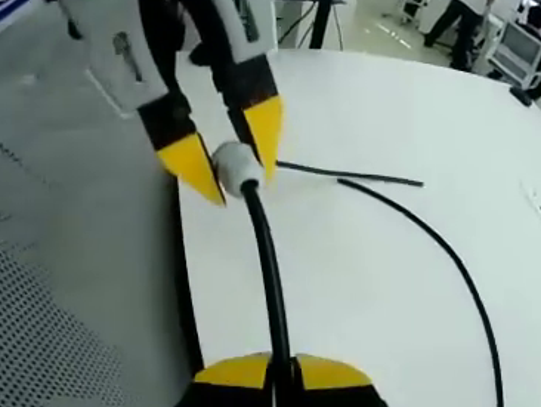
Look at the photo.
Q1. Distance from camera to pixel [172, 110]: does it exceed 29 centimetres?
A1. No.

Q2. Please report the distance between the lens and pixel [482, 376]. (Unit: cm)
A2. 23.2

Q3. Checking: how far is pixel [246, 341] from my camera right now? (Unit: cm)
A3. 24.7

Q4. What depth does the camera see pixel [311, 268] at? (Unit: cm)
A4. 29.9

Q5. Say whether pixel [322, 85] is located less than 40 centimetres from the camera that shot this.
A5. No.

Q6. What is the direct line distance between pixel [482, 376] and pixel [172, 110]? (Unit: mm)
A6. 357

